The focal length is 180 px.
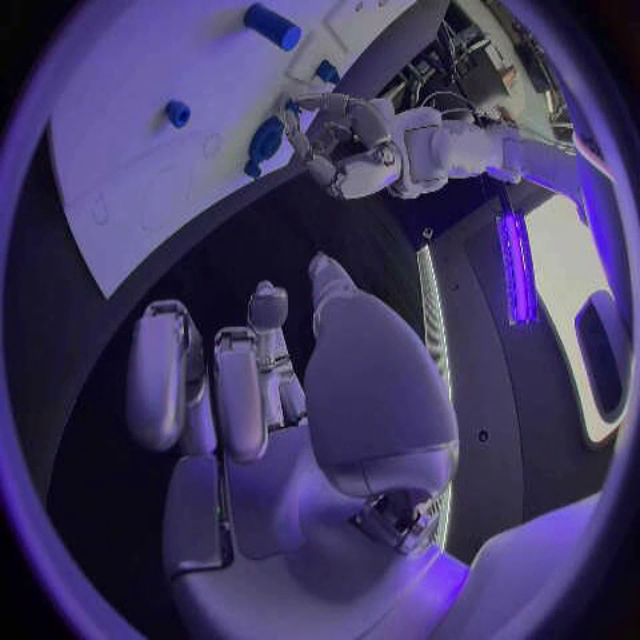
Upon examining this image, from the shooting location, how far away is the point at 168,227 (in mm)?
160

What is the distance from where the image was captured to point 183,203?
16.0cm

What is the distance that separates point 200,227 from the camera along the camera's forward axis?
257 mm

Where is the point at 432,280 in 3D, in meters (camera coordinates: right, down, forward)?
(1.984, -0.526, 2.618)

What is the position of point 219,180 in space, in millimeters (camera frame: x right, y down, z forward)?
(-130, -151, 195)

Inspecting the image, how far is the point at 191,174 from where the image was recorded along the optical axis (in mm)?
141

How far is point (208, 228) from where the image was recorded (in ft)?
0.920

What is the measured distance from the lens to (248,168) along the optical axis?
0.739ft

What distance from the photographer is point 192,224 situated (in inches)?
9.28

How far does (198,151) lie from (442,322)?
9.057 feet

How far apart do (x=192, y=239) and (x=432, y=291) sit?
3119 mm

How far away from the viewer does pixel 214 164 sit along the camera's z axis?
6.40 inches

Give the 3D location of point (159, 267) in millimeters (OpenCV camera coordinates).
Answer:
(-229, -62, 200)

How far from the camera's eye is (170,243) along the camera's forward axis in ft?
0.669

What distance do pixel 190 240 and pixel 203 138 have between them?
0.165 m

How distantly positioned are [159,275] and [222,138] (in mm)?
182
